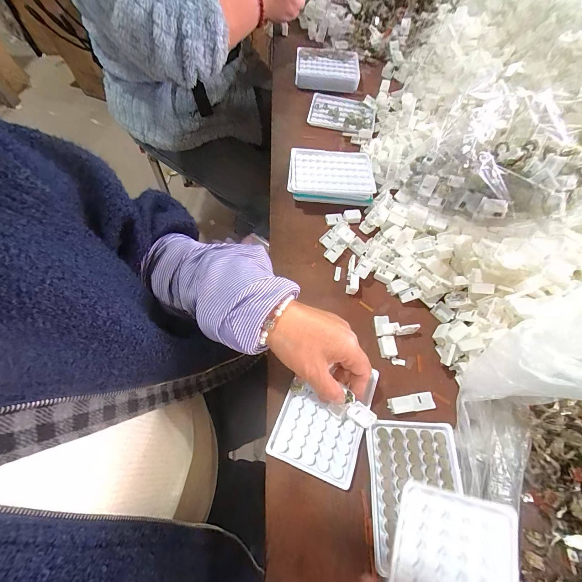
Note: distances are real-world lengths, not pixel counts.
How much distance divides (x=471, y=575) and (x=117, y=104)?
1.03 metres

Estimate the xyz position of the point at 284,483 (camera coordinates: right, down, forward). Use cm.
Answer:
(-0.7, 20.3, 29.0)

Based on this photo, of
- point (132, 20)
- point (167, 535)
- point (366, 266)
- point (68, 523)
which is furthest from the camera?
point (132, 20)

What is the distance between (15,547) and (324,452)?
24.4 cm

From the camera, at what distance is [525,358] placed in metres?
0.24

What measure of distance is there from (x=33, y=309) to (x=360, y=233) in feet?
1.27

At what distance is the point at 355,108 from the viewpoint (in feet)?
1.83

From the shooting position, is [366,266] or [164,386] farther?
[366,266]

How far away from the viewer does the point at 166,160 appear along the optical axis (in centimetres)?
80.3

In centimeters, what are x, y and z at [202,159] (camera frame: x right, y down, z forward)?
(-23.8, -35.4, 74.3)

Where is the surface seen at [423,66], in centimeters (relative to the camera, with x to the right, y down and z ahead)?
(30.1, -51.1, 62.8)

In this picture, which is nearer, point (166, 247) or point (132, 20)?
point (166, 247)

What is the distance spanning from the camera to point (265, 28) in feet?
4.36

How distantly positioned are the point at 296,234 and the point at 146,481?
34.5 centimetres

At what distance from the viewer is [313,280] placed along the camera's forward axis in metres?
0.40

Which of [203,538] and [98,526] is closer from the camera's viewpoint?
[98,526]

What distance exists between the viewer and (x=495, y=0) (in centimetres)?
71.8

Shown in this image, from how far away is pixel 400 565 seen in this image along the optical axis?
0.640ft

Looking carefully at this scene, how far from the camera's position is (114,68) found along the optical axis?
0.65 metres

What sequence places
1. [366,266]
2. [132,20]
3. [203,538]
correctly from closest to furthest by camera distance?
[203,538], [366,266], [132,20]

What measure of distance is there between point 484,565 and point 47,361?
13.37 inches

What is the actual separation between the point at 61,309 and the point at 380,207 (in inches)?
16.10

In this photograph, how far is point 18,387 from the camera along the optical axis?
0.545ft
